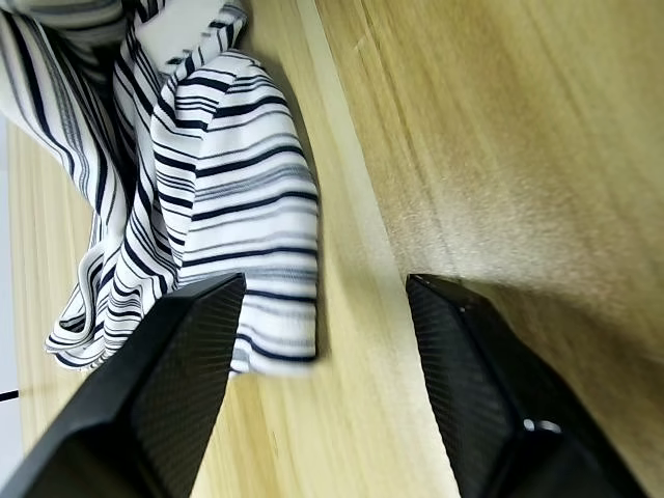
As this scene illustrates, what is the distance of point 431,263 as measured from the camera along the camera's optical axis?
97 mm

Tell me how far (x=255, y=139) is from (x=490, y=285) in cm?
11.0

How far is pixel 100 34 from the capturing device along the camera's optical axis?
0.545 feet

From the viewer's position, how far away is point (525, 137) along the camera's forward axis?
0.261 ft

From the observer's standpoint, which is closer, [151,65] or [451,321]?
[451,321]

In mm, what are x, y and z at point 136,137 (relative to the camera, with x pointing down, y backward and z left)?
(-73, -178, 112)

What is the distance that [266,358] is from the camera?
13.4 centimetres

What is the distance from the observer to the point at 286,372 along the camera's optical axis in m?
0.132

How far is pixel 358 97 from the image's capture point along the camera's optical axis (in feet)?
0.379

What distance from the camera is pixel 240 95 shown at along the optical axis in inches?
5.51

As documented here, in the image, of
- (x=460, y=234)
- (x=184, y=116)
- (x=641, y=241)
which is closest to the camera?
(x=641, y=241)

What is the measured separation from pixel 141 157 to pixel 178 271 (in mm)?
67

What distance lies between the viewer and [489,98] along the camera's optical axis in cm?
8.5

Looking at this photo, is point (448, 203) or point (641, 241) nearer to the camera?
point (641, 241)

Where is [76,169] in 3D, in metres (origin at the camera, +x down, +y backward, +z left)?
(-0.054, -0.174, 0.143)

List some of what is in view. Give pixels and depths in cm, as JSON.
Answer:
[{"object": "striped hem", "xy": [240, 208], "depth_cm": 14.0}]

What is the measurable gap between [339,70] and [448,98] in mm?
49

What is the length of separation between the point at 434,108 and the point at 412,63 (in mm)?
18
